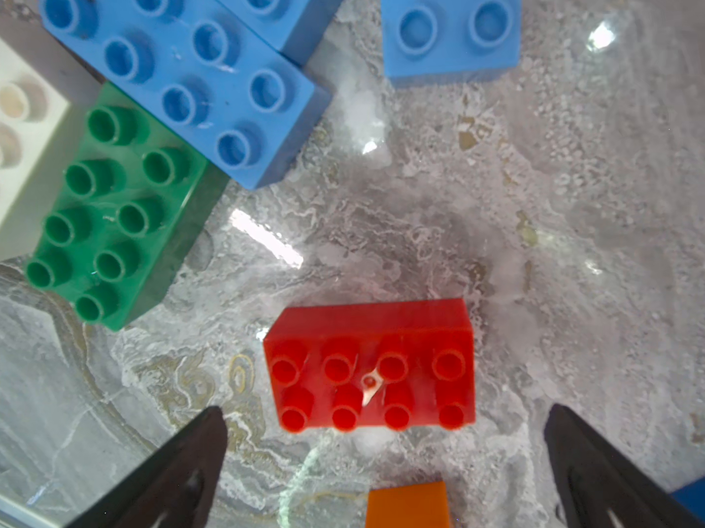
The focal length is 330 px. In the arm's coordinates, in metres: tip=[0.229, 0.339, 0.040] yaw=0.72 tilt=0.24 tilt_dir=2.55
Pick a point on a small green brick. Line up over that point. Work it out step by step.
Small green brick: at (141, 192)
Where the gripper would land: (386, 412)
Error right in the picture ≈ -0.069 m
Error up in the picture ≈ 0.061 m
Picture right, in the arm's axes = (cos(yaw), sin(yaw)) = (cos(0.72), sin(0.72)) = (0.752, 0.659)
Picture up, in the arm's axes = (-sin(yaw), cos(yaw)) = (-0.659, 0.752)
Move = error right × picture right + error up × picture up = -0.069 × (0.752, 0.659) + 0.061 × (-0.659, 0.752) = (-0.092, 0.000) m
New position = tip + move = (0.229, 0.339) + (-0.092, 0.000) = (0.137, 0.339) m
Length of the move = √((-0.092)² + 0.000²) = 0.092 m
Lined up before the move (within 0.02 m)? 0.092 ≥ 0.02, so no
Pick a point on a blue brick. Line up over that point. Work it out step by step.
Blue brick: at (124, 8)
Where the gripper would land: (386, 412)
Error right in the picture ≈ -0.064 m
Error up in the picture ≈ 0.103 m
Picture right, in the arm's axes = (cos(yaw), sin(yaw)) = (cos(0.72), sin(0.72)) = (0.752, 0.659)
Picture up, in the arm's axes = (-sin(yaw), cos(yaw)) = (-0.659, 0.752)
Move = error right × picture right + error up × picture up = -0.064 × (0.752, 0.659) + 0.103 × (-0.659, 0.752) = (-0.116, 0.035) m
New position = tip + move = (0.229, 0.339) + (-0.116, 0.035) = (0.113, 0.374) m
Length of the move = √((-0.116)² + 0.035²) = 0.121 m
Lined up before the move (within 0.02 m)? 0.121 ≥ 0.02, so no
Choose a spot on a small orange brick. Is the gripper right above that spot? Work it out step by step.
Small orange brick: at (406, 512)
Where the gripper would land: (386, 412)
Error right in the picture ≈ 0.007 m
Error up in the picture ≈ -0.053 m
Picture right, in the arm's axes = (cos(yaw), sin(yaw)) = (cos(0.72), sin(0.72)) = (0.752, 0.659)
Picture up, in the arm's axes = (-sin(yaw), cos(yaw)) = (-0.659, 0.752)
Move = error right × picture right + error up × picture up = 0.007 × (0.752, 0.659) + (-0.053) × (-0.659, 0.752) = (0.040, -0.035) m
New position = tip + move = (0.229, 0.339) + (0.040, -0.035) = (0.269, 0.304) m
Length of the move = √(0.040² + (-0.035)²) = 0.053 m
Lined up (within 0.02 m)? 0.053 ≥ 0.02, so no
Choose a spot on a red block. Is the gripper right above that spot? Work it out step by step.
Red block: at (387, 357)
Where the gripper would land: (386, 412)
Error right in the picture ≈ 0.000 m
Error up in the picture ≈ 0.017 m
Picture right, in the arm's axes = (cos(yaw), sin(yaw)) = (cos(0.72), sin(0.72)) = (0.752, 0.659)
Picture up, in the arm's axes = (-sin(yaw), cos(yaw)) = (-0.659, 0.752)
Move = error right × picture right + error up × picture up = 0.000 × (0.752, 0.659) + 0.017 × (-0.659, 0.752) = (-0.011, 0.013) m
New position = tip + move = (0.229, 0.339) + (-0.011, 0.013) = (0.218, 0.352) m
Length of the move = √((-0.011)² + 0.013²) = 0.017 m
Lined up (within 0.02 m)? 0.017 < 0.02, so yes
